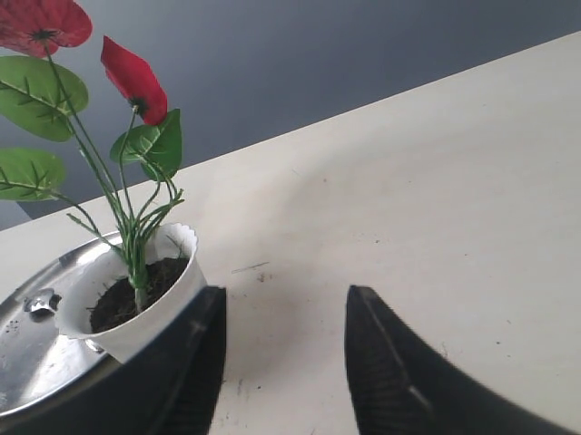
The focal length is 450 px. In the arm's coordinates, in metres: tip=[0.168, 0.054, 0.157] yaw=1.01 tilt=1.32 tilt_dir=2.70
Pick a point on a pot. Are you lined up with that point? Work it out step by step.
Pot: pixel (174, 240)
Going straight down, the gripper lands: below the picture
Error right in the picture ≈ -0.162 m
Error up in the picture ≈ 0.226 m
Picture right, in the arm's axes = (cos(yaw), sin(yaw)) = (cos(1.01), sin(1.01)) = (0.532, 0.847)
Picture up, in the arm's axes = (-sin(yaw), cos(yaw)) = (-0.847, 0.532)
Move = error right · picture right + error up · picture up = -0.162 · (0.532, 0.847) + 0.226 · (-0.847, 0.532) = (-0.278, -0.017) m
Goal = tip + move = (0.168, 0.054) + (-0.278, -0.017) = (-0.110, 0.037) m
Length of the move = √((-0.278)² + (-0.017)²) = 0.279 m
Lined up (within 0.02 m)? 0.279 ≥ 0.02, so no
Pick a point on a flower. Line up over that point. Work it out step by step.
Flower: pixel (130, 72)
Going straight down, the gripper lands: below the picture
Error right in the picture ≈ -0.190 m
Error up in the picture ≈ 0.396 m
Picture right, in the arm's axes = (cos(yaw), sin(yaw)) = (cos(1.01), sin(1.01)) = (0.532, 0.847)
Picture up, in the arm's axes = (-sin(yaw), cos(yaw)) = (-0.847, 0.532)
Move = error right · picture right + error up · picture up = -0.190 · (0.532, 0.847) + 0.396 · (-0.847, 0.532) = (-0.436, 0.050) m
Goal = tip + move = (0.168, 0.054) + (-0.436, 0.050) = (-0.268, 0.104) m
Length of the move = √((-0.436)² + 0.050²) = 0.439 m
Lined up before the move (within 0.02 m)? 0.439 ≥ 0.02, so no
